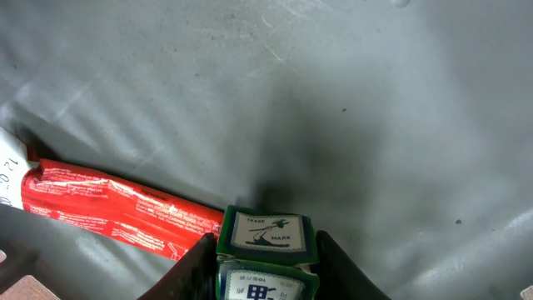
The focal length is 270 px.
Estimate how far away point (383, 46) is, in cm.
9.9
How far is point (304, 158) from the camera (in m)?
0.110
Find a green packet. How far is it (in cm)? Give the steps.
Pixel: (269, 237)
Endpoints: (221, 230), (315, 243)
Span in pixels = √((315 - 221)² + (243 - 230)²) = 95 px
Physical span ≈ 2.9 cm
Distance from the camera = focal length × physical span / span in pixels = 270 × 2.9 / 95 = 8.2 cm
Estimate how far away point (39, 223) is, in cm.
11.9
